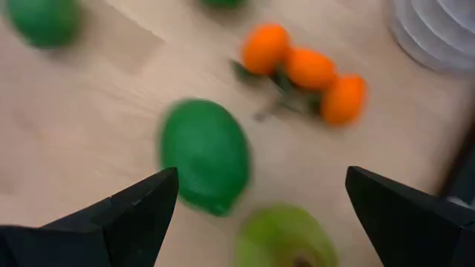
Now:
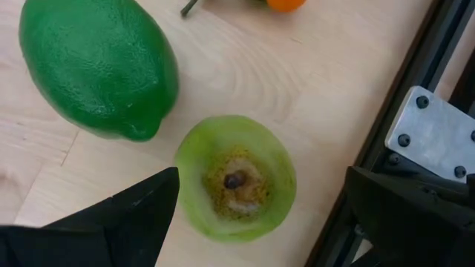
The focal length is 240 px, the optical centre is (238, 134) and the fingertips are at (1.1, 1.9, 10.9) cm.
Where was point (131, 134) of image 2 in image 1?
[214, 208]
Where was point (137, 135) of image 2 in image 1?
[218, 209]
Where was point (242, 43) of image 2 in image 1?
[299, 144]
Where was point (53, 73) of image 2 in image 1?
[174, 160]
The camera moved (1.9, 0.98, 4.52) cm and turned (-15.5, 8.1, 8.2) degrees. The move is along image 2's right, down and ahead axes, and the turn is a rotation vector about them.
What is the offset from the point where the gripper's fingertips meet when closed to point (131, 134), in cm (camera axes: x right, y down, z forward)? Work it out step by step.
In image 1: (214, 208)
Lens distortion: small
Corrected for the turn = (214, 208) rotated by (15.5, -8.1, -8.2) degrees = (187, 147)
Parallax in x = 187 - 131 = 56 px
Pixels from centre = 187 - 238 = -51 px
Depth = (focal length · move right - pixels from centre · move ahead) / parallax = (240 · 1.9 - (-51) · 4.52) / 56 = (456 - (-230.52)) / 56 = 686.52 / 56 = 12.3 cm
Right of the camera = (x - centre x) · depth / focal length = (131 - 238) · 12.3 / 240 = -5.5 cm
Down from the camera = (y - centre y) · depth / focal length = (134 - 134) · 12.3 / 240 = 0.0 cm
From the fingertips = (right, down, depth) - fingertips = (-5.5, 0.0, 12.3) - (1.1, 1.9, 10.9) = (-6.6, -1.9, 1.4) cm
Between the fingers? no
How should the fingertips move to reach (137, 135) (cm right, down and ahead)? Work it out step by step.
In image 1: (218, 209)
Lens distortion: small
Corrected for the turn = (218, 209) rotated by (15.5, -8.1, -8.2) degrees = (191, 147)
Parallax in x = 191 - 137 = 54 px
Pixels from centre = 191 - 238 = -47 px
Depth = (focal length · move right - pixels from centre · move ahead) / parallax = (240 · 1.9 - (-47) · 4.52) / 54 = (456 - (-212.44)) / 54 = 668.44 / 54 = 12.4 cm
Right of the camera = (x - centre x) · depth / focal length = (137 - 238) · 12.4 / 240 = -5.2 cm
Down from the camera = (y - centre y) · depth / focal length = (135 - 134) · 12.4 / 240 = 0.1 cm
From the fingertips = (right, down, depth) - fingertips = (-5.2, 0.1, 12.4) - (1.1, 1.9, 10.9) = (-6.3, -1.8, 1.5) cm
Between the fingers? no
